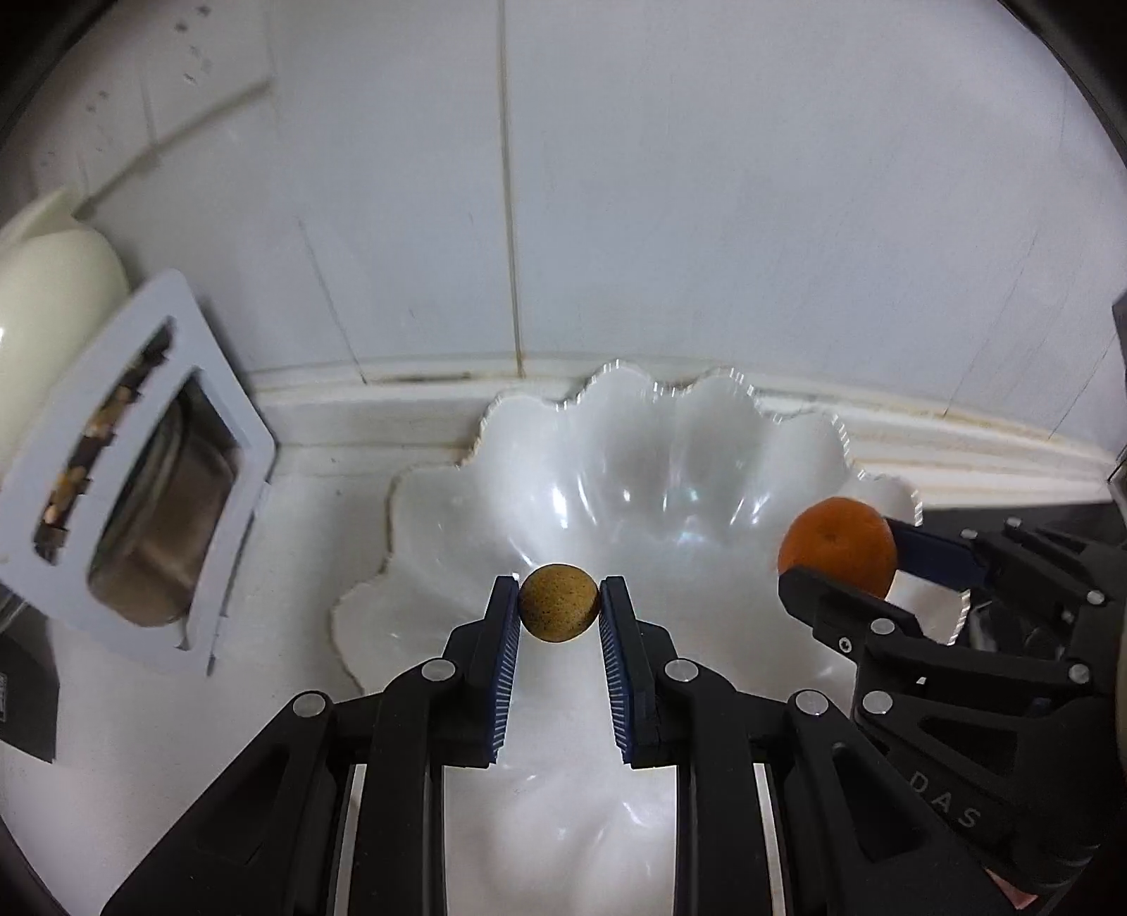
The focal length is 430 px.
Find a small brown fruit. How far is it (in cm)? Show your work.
Location: (557, 602)
Endpoints: (558, 564), (558, 642)
Size in the image = 642 − 564 = 78 px
Physical size ≈ 2.1 cm
Depth = focal length × physical size ÷ size in the image = 430 × 2.1 ÷ 78 = 11.6 cm
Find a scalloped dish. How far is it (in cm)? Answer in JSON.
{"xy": [678, 491], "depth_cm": 23.5}
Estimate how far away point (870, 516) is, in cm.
12.4
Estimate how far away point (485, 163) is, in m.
0.152
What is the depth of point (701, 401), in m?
0.226
